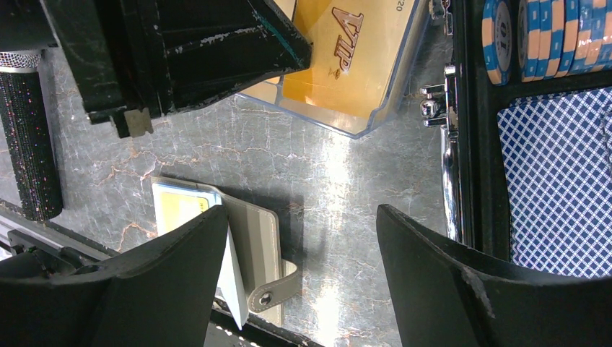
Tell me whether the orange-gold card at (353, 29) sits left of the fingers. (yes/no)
no
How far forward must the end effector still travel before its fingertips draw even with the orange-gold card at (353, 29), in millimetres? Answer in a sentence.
The forward offset of the orange-gold card at (353, 29) from the gripper's fingertips along the gripper's pointing direction is 82 millimetres.
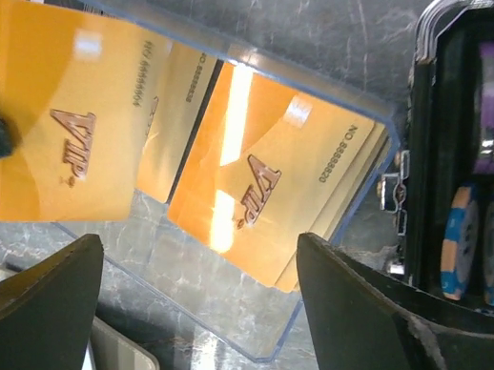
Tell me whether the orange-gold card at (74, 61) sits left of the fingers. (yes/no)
yes
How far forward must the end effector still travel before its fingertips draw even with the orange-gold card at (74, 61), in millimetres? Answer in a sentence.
The forward offset of the orange-gold card at (74, 61) from the gripper's fingertips along the gripper's pointing direction is 43 millimetres.
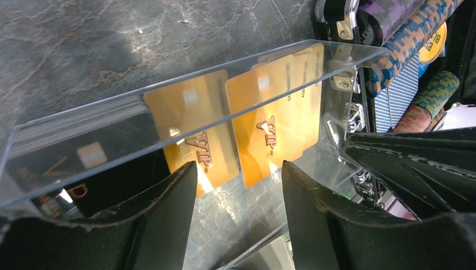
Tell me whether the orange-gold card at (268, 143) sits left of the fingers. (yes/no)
no
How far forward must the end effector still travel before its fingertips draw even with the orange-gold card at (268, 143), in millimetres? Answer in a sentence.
The forward offset of the orange-gold card at (268, 143) from the gripper's fingertips along the gripper's pointing direction is 28 millimetres.
